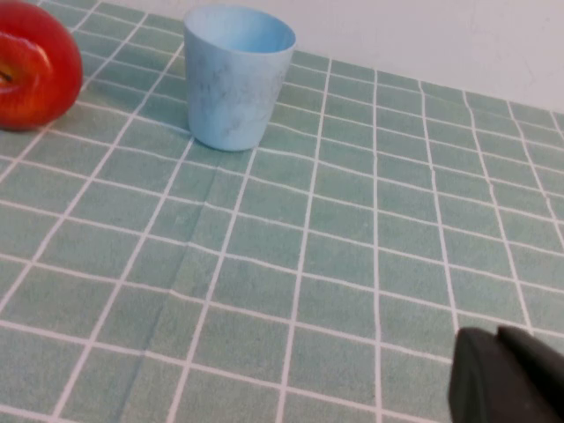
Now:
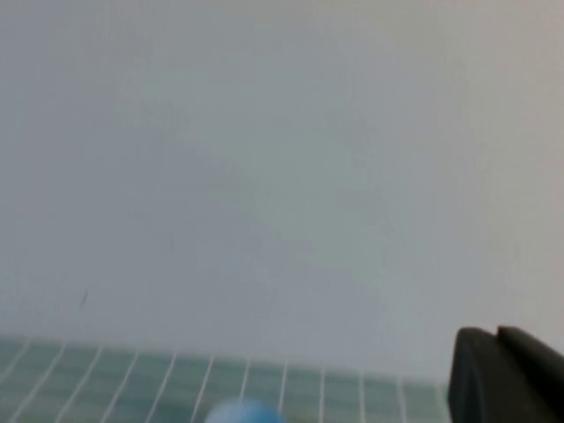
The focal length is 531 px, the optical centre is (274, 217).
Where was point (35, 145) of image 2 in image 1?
out of view
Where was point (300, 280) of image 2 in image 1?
out of view
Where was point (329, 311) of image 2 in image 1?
out of view
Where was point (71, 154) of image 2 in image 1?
out of view
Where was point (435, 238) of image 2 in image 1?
out of view
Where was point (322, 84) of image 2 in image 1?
out of view
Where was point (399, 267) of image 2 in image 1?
out of view
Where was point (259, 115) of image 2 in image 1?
out of view
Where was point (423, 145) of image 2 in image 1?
out of view
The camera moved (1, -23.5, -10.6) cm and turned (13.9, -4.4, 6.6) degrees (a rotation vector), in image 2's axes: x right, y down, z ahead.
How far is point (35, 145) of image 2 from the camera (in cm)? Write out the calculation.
In image 1: out of view, so can't triangulate
Estimated depth: about 57.5 cm
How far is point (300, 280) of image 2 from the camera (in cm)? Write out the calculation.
In image 1: out of view, so can't triangulate
Estimated depth: about 61.1 cm
